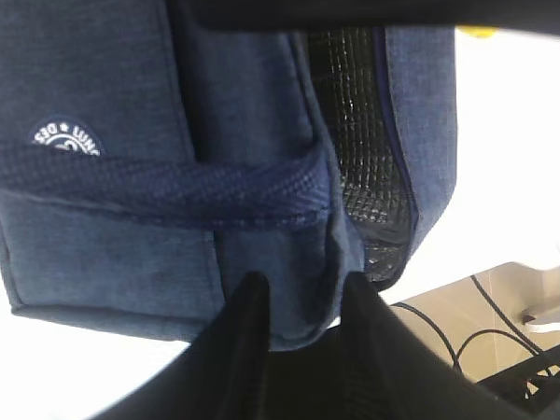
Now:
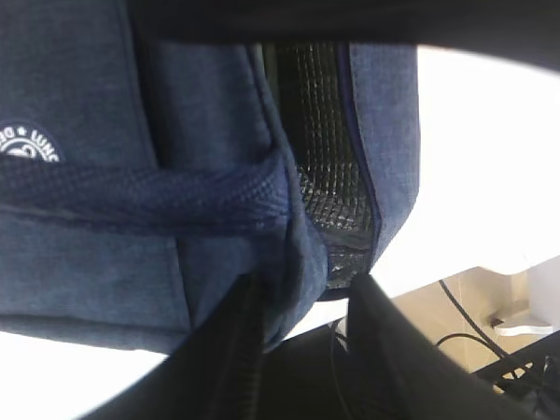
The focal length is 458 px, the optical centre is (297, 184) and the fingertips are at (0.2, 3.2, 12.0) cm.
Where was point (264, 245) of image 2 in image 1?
[304, 240]
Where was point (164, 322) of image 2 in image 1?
[202, 314]
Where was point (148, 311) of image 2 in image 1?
[186, 302]
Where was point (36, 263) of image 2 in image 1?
[79, 255]
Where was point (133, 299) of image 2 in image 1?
[171, 290]
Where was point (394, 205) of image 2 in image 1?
[431, 198]
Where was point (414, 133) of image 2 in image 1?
[452, 124]
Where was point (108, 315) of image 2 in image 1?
[147, 307]
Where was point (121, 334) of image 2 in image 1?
[160, 325]
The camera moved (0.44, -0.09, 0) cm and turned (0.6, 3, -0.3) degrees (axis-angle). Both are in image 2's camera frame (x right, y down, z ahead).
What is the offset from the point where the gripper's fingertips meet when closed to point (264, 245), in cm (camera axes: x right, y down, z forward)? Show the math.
Same point in image 1: (304, 240)
Lens distortion: small
Without the rotation = (304, 240) rotated by (-0.6, -3, 0.3) degrees = (280, 245)
Shift in x = 280 − 264 = 16 px
Pixels from centre = 280 − 297 = -17 px
Depth = (focal length × move right − pixels from centre × move ahead) ÷ shift = (458 × 0.44 − (-17) × 0) ÷ 16 = (201.52 − 0) ÷ 16 = 201.52 ÷ 16 = 12.6 cm
Right of the camera = (x − centre x) × depth ÷ focal length = (264 − 297) × 12.6 ÷ 458 = -0.9 cm
Down from the camera = (y − centre y) × depth ÷ focal length = (245 − 184) × 12.6 ÷ 458 = 1.7 cm
Offset = (right, down, depth) − fingertips = (-0.9, 1.7, 12.6) − (0.2, 3.2, 12.0) = (-1.1, -1.5, 0.6) cm
If I closed now, would that point be between the fingertips? maybe
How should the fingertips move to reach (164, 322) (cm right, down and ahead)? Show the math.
Same point in image 1: (202, 314)
Lens distortion: small, but the point shifts too little to triangulate reliably
Depth ≈ 17.1 cm
Right of the camera = (x − centre x) × depth ÷ focal length = (164 − 297) × 17.1 ÷ 458 = -5.0 cm
Down from the camera = (y − centre y) × depth ÷ focal length = (322 − 184) × 17.1 ÷ 458 = 5.2 cm
Offset = (right, down, depth) − fingertips = (-5.0, 5.2, 17.1) − (0.2, 3.2, 12.0) = (-5.2, 2.0, 5.1) cm
If I closed now, would that point be between the fingertips? no
